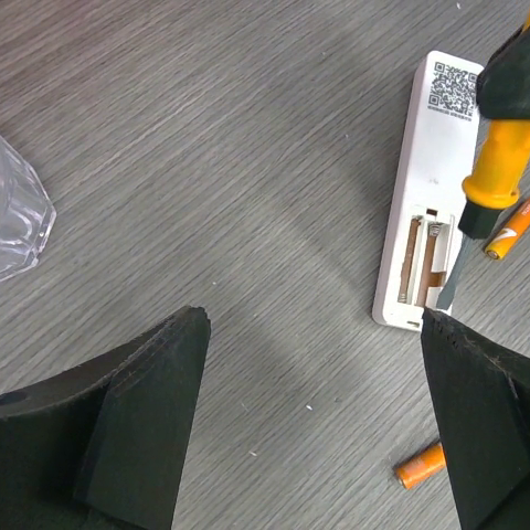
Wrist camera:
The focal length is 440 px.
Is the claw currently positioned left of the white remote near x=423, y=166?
Yes.
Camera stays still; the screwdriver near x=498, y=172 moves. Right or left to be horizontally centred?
Left.
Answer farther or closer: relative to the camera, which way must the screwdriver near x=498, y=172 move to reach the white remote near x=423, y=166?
Farther.
